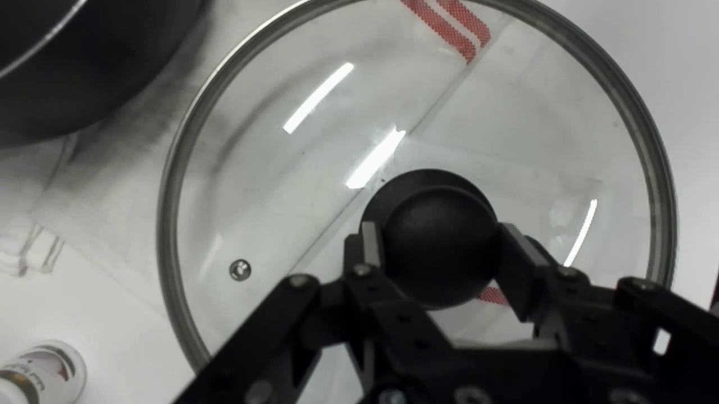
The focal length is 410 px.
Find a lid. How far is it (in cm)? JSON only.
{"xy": [371, 90], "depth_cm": 26.5}
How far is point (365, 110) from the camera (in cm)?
26.5
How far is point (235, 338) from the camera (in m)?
0.10
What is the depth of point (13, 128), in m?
0.18
